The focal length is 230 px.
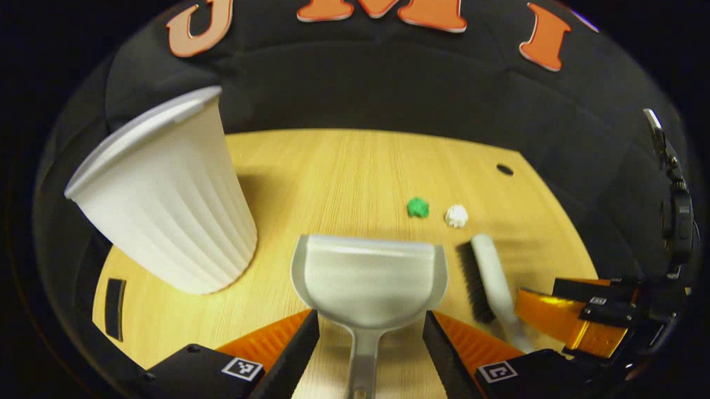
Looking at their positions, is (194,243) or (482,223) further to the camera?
(482,223)

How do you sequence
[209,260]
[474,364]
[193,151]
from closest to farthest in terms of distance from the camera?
[474,364]
[193,151]
[209,260]

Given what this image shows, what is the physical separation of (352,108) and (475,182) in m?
0.286

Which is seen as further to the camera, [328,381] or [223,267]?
[223,267]

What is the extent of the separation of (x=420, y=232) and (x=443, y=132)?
30.5 centimetres

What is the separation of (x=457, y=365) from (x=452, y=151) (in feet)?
1.442

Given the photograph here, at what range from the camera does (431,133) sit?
1.483ft

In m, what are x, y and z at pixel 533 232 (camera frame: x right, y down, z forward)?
(0.287, 0.052, 0.267)

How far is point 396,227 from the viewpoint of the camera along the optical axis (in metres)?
0.273

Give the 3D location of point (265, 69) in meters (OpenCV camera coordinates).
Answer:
(-0.176, -0.291, 0.334)

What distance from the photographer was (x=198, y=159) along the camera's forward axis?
0.129m

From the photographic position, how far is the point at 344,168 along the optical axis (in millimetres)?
359

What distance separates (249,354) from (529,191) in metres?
0.494

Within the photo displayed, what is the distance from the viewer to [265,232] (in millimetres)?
262

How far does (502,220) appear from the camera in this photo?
0.284 metres

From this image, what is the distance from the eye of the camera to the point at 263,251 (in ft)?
0.794

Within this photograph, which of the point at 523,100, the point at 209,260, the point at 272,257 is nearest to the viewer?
the point at 209,260

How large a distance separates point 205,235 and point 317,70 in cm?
36.6

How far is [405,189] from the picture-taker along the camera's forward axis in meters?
0.326

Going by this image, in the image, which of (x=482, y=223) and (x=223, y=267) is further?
(x=482, y=223)

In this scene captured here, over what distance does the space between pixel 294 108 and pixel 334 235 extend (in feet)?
1.068

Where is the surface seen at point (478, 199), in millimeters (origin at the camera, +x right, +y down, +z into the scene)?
(198, -4, 316)

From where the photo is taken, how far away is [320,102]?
40.5cm
